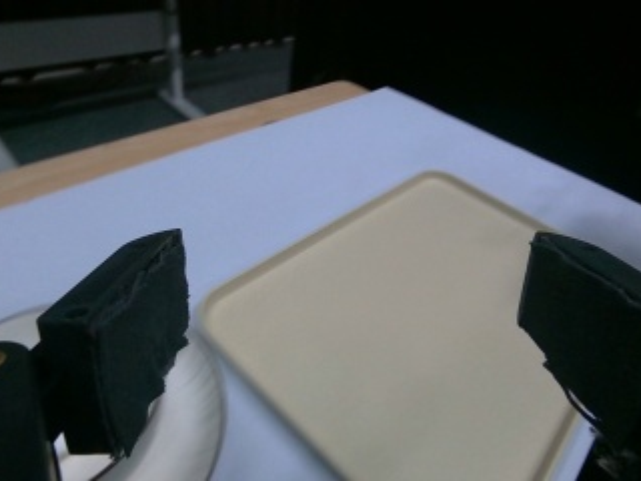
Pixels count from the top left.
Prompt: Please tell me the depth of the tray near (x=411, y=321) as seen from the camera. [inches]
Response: Approximately 15 in

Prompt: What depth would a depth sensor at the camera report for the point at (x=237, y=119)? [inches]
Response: Approximately 25 in

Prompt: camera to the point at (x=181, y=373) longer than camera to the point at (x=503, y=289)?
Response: No

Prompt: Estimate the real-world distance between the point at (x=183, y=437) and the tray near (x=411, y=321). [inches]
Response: Approximately 8 in

